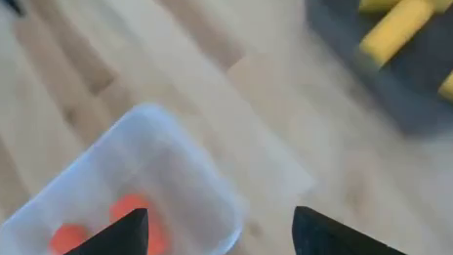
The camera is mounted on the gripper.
How much do the fingers need to go left or right to get in line with the yellow block @ (398, 25)? Tell me briefly.
Answer: 16.7 cm to the right, more or less.
Camera frame question: should the TCP go up or down to point at the yellow block @ (398, 25)? Tell me briefly.
Answer: In the picture, up.
Along the gripper's forward direction, how far do the fingertips have left to the yellow block @ (398, 25)? Tell me briefly.
Answer: The yellow block @ (398, 25) is 20.0 cm ahead.
